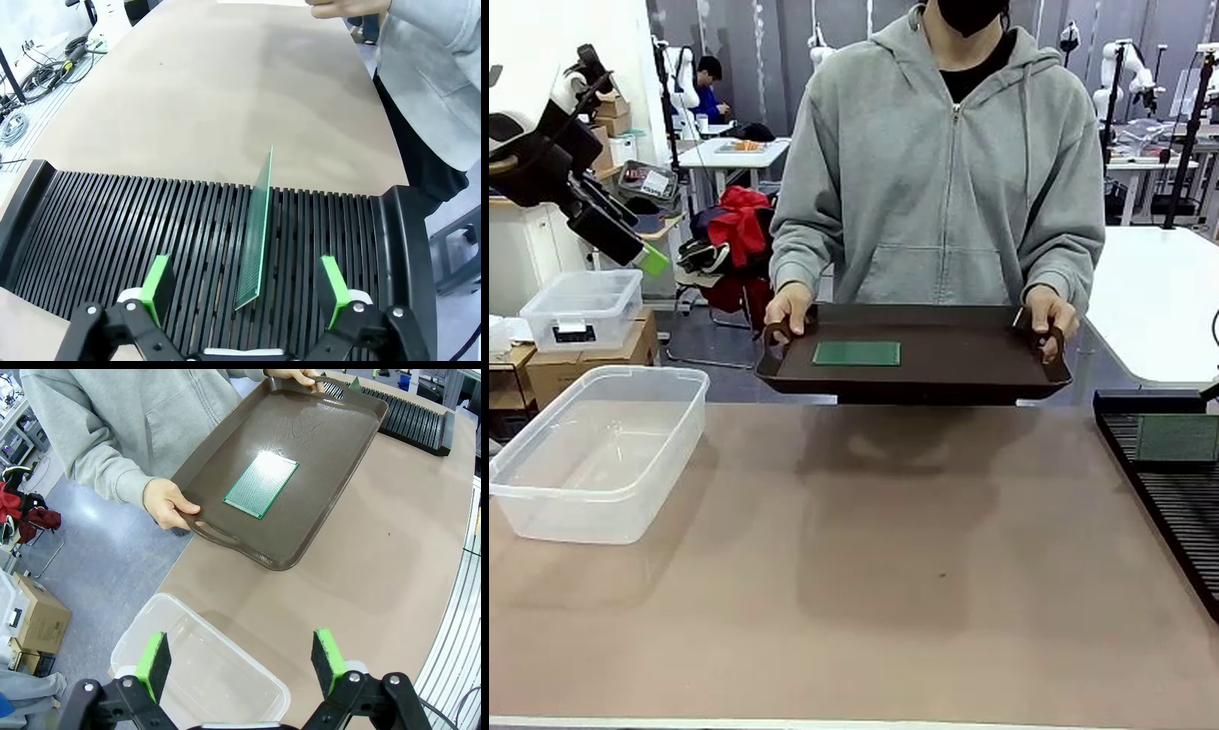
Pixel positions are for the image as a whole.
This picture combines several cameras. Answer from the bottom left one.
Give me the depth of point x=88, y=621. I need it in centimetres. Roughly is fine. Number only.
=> 165
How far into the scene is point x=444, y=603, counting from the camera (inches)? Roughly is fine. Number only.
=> 18
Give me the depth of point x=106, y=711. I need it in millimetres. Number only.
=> 81
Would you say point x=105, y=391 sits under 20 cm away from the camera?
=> no
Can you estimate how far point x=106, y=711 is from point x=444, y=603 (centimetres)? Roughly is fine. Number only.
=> 60
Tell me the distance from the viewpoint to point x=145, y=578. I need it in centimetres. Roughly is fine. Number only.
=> 164
